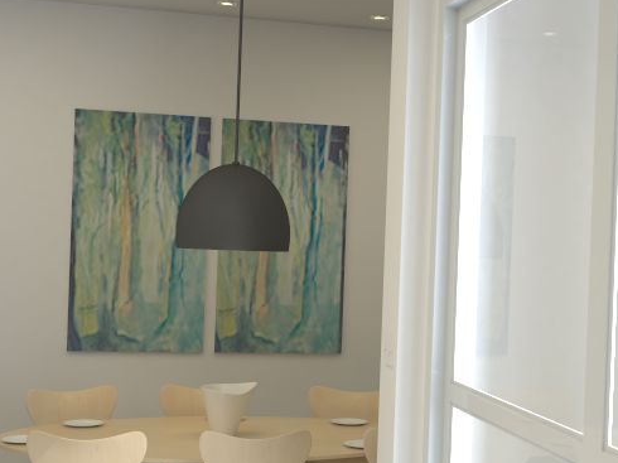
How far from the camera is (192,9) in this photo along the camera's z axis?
718cm

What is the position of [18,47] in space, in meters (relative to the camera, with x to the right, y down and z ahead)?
(-1.76, -1.12, 7.06)

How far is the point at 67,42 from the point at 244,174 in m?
1.96

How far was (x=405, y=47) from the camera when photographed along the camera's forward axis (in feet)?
14.1

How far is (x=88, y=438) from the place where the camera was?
5.79 metres

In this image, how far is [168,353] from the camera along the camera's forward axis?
7.21 metres

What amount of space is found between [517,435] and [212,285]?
13.4 feet

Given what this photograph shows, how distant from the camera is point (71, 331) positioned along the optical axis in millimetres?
7090

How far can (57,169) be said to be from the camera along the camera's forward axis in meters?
7.10

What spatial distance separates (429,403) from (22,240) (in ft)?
12.2

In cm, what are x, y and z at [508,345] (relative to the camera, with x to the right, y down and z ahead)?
(63, 36, 350)

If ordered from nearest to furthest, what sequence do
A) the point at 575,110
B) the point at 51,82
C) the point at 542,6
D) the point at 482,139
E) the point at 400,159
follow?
the point at 575,110
the point at 542,6
the point at 482,139
the point at 400,159
the point at 51,82

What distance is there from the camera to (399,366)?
4.26 metres

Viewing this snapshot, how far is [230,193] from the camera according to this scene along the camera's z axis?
5706 millimetres

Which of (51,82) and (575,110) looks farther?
(51,82)

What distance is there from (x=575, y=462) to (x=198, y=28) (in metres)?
4.93

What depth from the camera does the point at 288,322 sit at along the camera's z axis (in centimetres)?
733

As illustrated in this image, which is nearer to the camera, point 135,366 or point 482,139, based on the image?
point 482,139

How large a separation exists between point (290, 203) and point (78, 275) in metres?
1.40

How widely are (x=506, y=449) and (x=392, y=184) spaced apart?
1309 mm

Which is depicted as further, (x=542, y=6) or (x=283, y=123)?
(x=283, y=123)

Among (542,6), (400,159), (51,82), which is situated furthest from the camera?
(51,82)

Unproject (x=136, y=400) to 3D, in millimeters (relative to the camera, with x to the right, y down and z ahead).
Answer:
(-1079, 1068, 7177)
